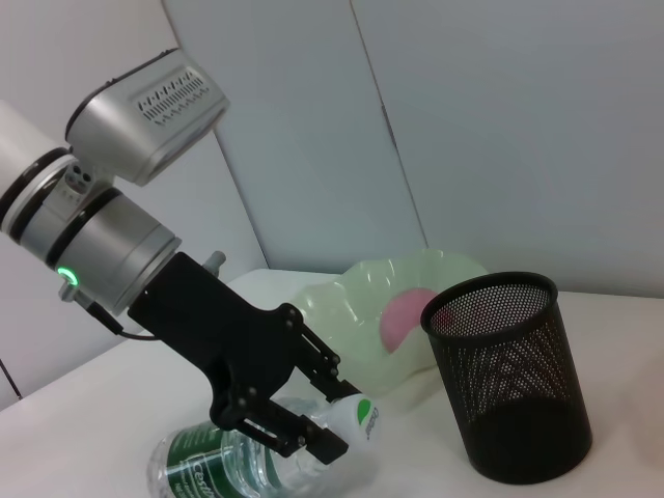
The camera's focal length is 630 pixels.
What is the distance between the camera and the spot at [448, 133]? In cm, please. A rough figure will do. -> 61
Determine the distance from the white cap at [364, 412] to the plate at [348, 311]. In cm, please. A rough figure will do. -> 28
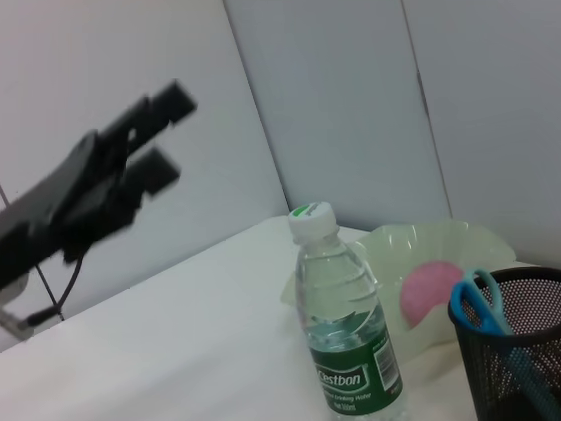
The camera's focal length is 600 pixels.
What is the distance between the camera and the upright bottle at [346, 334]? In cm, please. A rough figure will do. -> 42
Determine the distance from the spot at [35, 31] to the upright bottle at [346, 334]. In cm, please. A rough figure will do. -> 63
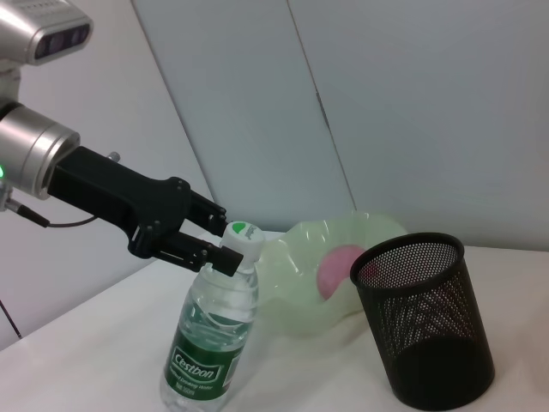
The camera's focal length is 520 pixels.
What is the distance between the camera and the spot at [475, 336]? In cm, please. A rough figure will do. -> 37
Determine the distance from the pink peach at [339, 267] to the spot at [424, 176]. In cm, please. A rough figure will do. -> 16
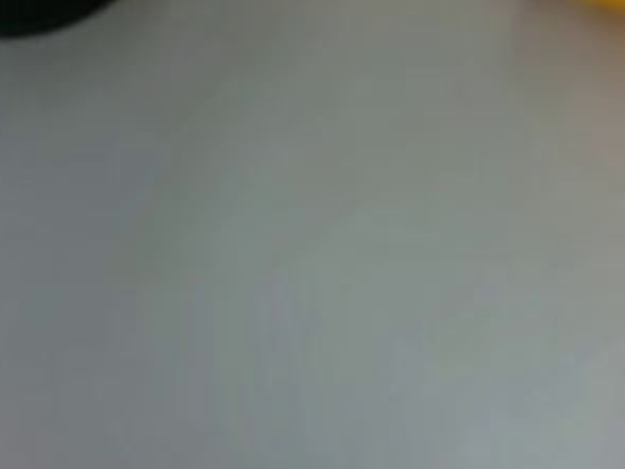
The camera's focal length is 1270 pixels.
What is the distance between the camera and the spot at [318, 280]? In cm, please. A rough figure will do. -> 24
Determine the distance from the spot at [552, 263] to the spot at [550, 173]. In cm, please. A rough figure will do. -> 2
